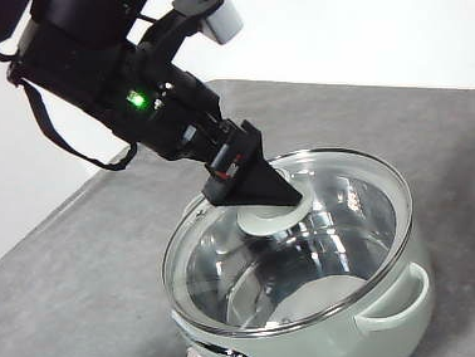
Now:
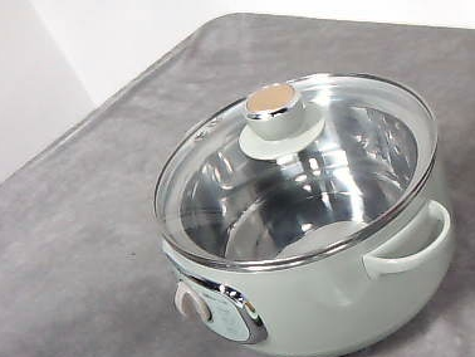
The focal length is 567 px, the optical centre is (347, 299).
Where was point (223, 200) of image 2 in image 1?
[219, 264]
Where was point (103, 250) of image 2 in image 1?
[109, 315]
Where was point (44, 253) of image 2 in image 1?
[53, 321]
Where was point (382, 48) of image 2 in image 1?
[357, 109]
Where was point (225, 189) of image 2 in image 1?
[221, 254]
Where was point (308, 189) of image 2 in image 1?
[298, 249]
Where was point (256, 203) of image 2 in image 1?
[252, 266]
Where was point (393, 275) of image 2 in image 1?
[383, 331]
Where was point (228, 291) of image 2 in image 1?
[234, 354]
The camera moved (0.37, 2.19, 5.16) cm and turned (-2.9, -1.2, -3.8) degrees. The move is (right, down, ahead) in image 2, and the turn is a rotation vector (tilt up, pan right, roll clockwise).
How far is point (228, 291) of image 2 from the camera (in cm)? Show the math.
Match in image 1: (234, 354)
Lens distortion: small
Corrected for the turn = (234, 354) rotated by (2.9, 1.2, 3.8) degrees = (244, 318)
Shift in y = 318 − 291 = 27 px
Pixels from centre = 318 − 299 = 19 px
Depth = (focal length × move down − pixels from centre × move ahead) / shift = (567 × 2.19 − 19 × 5.16) / 27 = (1241.73 − 98.04) / 27 = 1143.69 / 27 = 42.4 cm
